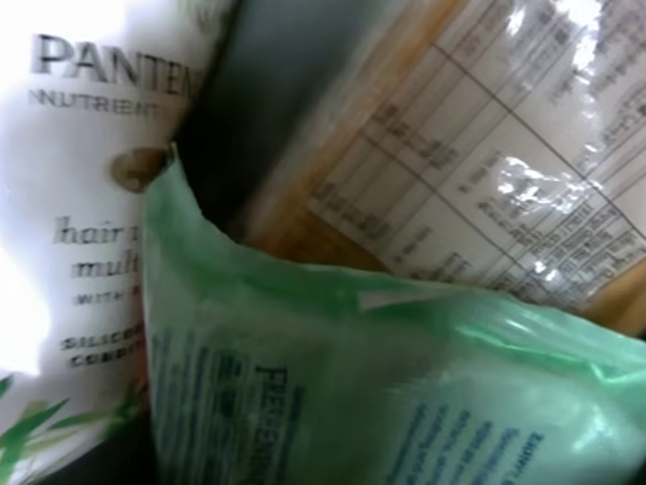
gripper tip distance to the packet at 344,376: 39 millimeters
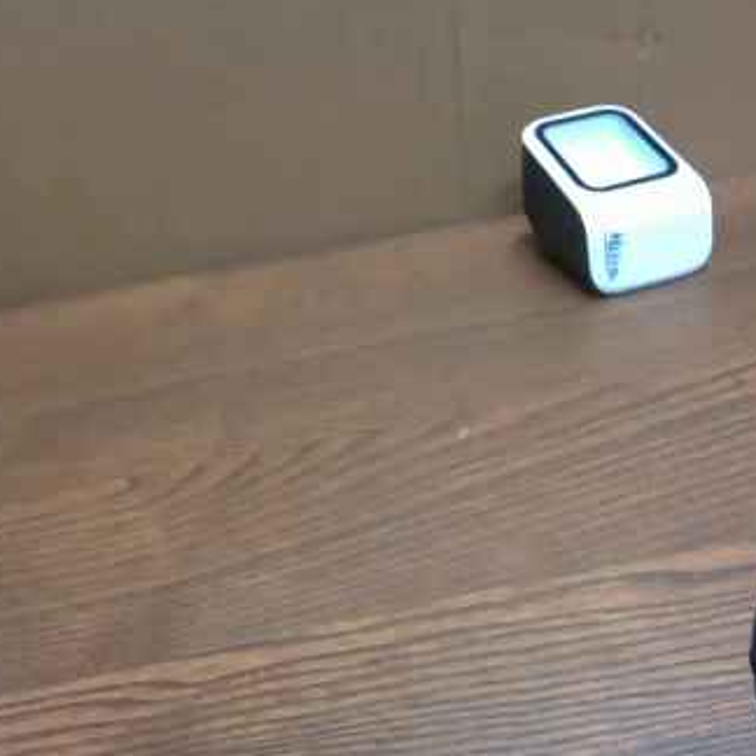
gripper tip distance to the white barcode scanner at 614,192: 433 millimeters
